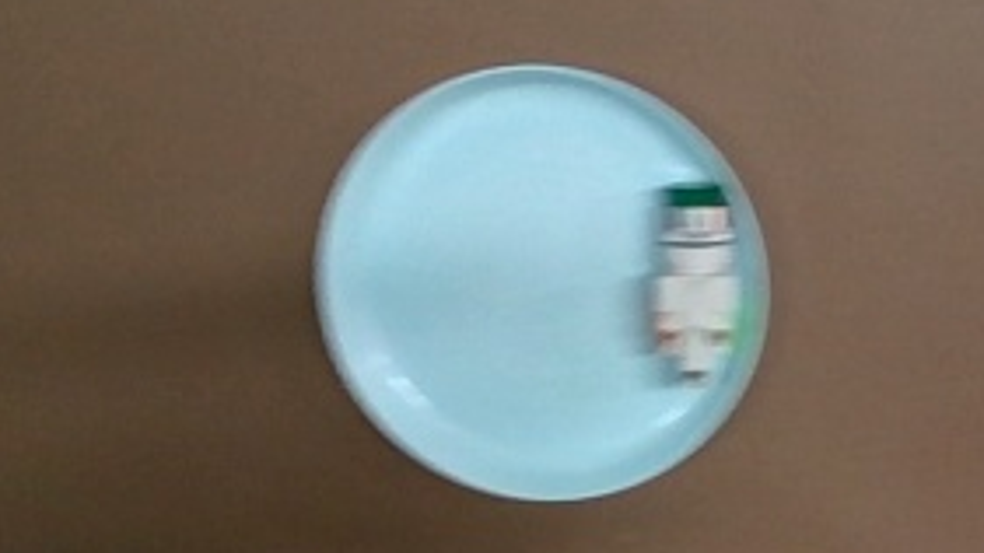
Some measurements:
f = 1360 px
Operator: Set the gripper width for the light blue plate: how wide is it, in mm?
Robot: 188mm
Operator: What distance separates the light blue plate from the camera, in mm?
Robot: 569mm
